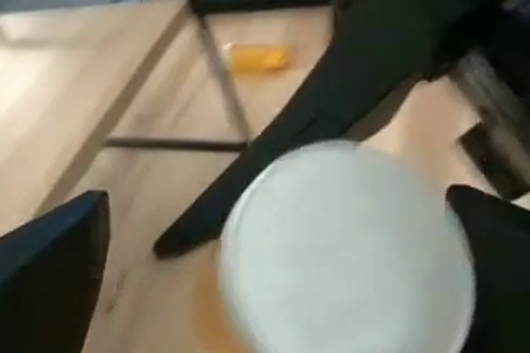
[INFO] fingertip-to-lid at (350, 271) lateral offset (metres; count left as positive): -0.01
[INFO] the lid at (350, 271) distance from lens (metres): 0.09
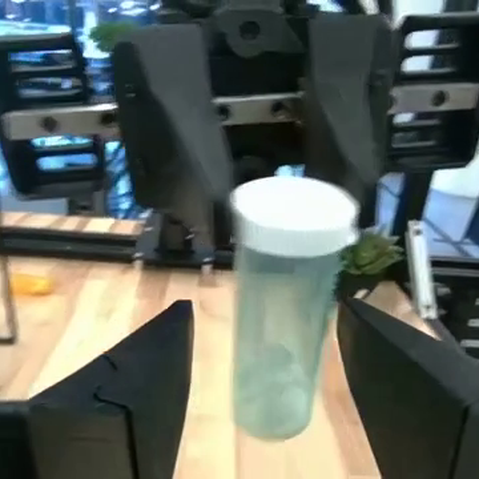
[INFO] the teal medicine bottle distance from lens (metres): 0.09
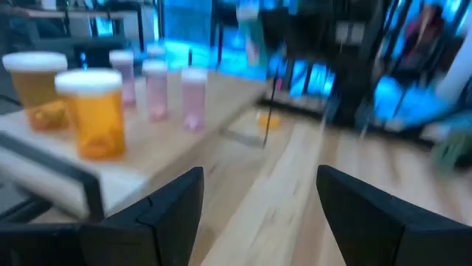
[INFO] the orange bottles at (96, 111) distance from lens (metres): 0.18
